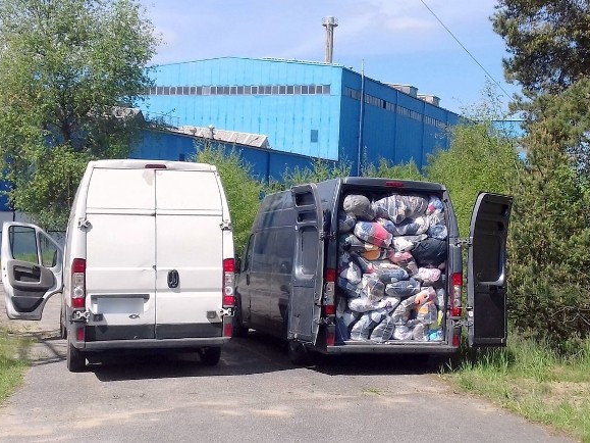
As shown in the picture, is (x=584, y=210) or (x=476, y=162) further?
(x=476, y=162)

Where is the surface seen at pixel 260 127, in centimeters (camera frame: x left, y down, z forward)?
(197, -536, 4874)

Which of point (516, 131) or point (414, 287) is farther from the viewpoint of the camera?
point (516, 131)

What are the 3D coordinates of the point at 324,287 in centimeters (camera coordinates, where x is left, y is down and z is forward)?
(-37, 82, 1071)

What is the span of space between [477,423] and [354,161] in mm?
39774

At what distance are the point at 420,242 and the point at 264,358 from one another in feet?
10.3

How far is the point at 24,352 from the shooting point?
1311 centimetres

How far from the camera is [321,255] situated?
421 inches

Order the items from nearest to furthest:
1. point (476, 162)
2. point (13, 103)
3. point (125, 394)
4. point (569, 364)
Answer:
point (125, 394) → point (569, 364) → point (476, 162) → point (13, 103)

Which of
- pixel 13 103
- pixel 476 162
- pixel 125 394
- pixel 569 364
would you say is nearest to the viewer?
pixel 125 394

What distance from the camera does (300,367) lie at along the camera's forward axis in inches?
464

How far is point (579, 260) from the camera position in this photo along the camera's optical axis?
39.1 feet

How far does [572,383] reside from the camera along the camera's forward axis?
10540 millimetres

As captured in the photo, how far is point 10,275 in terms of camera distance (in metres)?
13.3

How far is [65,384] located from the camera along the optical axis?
407 inches

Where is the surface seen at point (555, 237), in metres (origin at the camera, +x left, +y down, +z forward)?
(-3.70, 0.22, 12.12)

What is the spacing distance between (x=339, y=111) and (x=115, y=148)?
23.3m

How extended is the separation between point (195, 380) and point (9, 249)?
4288 mm

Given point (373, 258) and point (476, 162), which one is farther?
point (476, 162)

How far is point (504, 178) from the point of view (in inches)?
548

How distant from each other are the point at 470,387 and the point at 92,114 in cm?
1665

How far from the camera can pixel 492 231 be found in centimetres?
1132

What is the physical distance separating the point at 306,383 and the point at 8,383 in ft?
11.7
